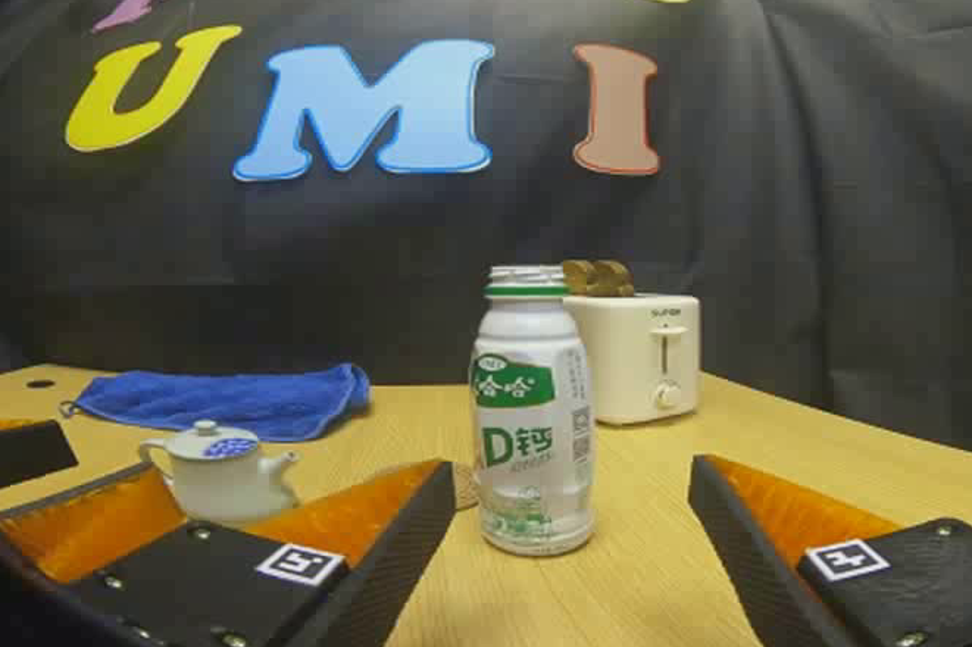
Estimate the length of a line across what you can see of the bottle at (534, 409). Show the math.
Actual size ≈ 6.0 cm
Edge pixels: (474, 413), (591, 407)
Apparent size = √((591 - 474)² + (413 - 407)²) = 117 px
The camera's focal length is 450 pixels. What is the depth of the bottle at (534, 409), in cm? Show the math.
Depth = focal length · actual size / apparent size = 450 · 6.0 / 117 = 23.1 cm
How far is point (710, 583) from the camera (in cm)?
18.9
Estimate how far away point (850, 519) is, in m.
0.08
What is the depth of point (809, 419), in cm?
42.8
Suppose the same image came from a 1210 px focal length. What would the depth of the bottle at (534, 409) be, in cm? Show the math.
Depth = focal length · actual size / apparent size = 1210 · 6.0 / 117 = 62.1 cm
